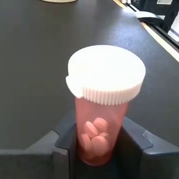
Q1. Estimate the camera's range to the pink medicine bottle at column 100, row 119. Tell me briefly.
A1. 60 millimeters, roughly.

